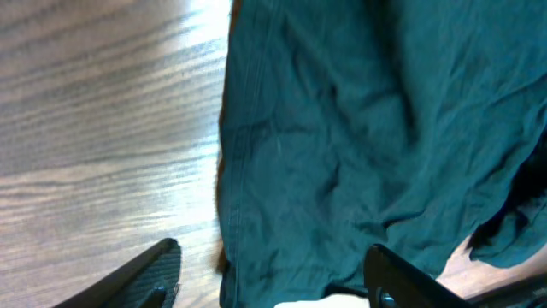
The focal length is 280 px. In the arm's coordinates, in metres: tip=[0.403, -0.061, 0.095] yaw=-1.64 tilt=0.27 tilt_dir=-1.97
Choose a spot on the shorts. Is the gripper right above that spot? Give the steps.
Shorts: at (359, 128)
Going straight down, the gripper lands at: (234, 128)
Gap right in the picture ~ 0.090 m
Gap up in the picture ~ -0.008 m
Picture right, in the arm's axes = (cos(yaw), sin(yaw)) = (cos(-1.64), sin(-1.64)) = (-0.069, -0.998)
Picture up, in the arm's axes = (-sin(yaw), cos(yaw)) = (0.998, -0.069)
Move = gap right * picture right + gap up * picture up = 0.090 * (-0.069, -0.998) + (-0.008) * (0.998, -0.069) = (-0.014, -0.089) m
Goal = tip + move = (0.403, -0.061) + (-0.014, -0.089) = (0.389, -0.150) m
Distance to move = sqrt((-0.014)**2 + (-0.089)**2) = 0.090 m
Lined up (within 0.02 m)? 0.090 >= 0.02, so no
